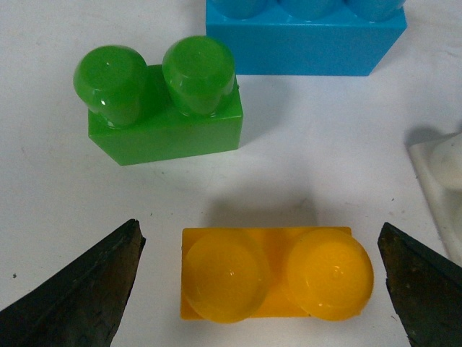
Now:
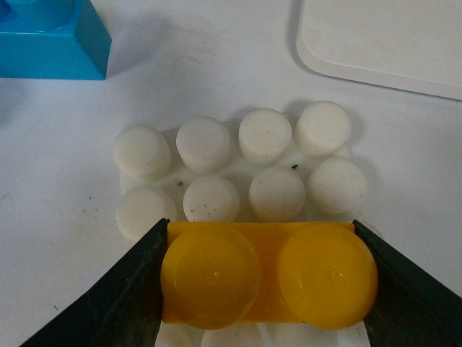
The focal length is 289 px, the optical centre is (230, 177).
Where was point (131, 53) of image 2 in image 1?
hidden
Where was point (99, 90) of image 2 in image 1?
[367, 87]
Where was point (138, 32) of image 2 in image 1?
hidden
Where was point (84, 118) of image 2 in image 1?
[362, 117]
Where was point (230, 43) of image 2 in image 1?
out of view
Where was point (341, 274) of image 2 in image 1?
moved
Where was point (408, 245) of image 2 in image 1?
out of view
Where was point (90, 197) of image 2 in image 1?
[397, 201]
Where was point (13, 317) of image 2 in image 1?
[360, 331]
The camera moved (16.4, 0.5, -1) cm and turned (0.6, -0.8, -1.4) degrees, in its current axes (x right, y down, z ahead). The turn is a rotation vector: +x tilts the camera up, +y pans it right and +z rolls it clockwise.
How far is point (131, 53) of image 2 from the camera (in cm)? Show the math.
Match in image 1: hidden, so can't triangulate
Depth ≈ 18.5 cm
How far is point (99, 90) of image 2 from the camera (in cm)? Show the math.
Match in image 1: (367, 87)
Lens distortion: small
Without the rotation = (367, 87) rotated by (-0.6, 0.8, 1.4) degrees = (374, 93)
Shift in x = 374 − 99 = 275 px
Pixels from centre = 374 − 230 = 144 px
Depth = (focal length × move right − pixels from centre × move ahead) / shift = (289 × 16.4 − 144 × (-1)) / 275 = (4739.6 − (-144)) / 275 = 4883.6 / 275 = 17.8 cm
